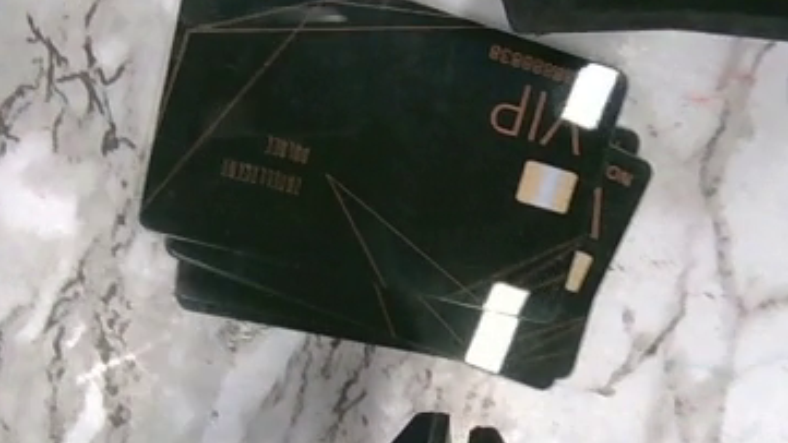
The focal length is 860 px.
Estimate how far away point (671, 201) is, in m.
0.18
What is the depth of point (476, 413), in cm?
18.9
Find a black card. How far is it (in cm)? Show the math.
Location: (354, 132)
Edge pixels: (169, 79), (588, 209)
Span in the image = sqrt((588 - 169)**2 + (209 - 79)**2) = 439 px
True span ~ 8.4 cm
Depth = focal length * true span / span in the image = 860 * 8.4 / 439 = 16.5 cm
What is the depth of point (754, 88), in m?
0.18
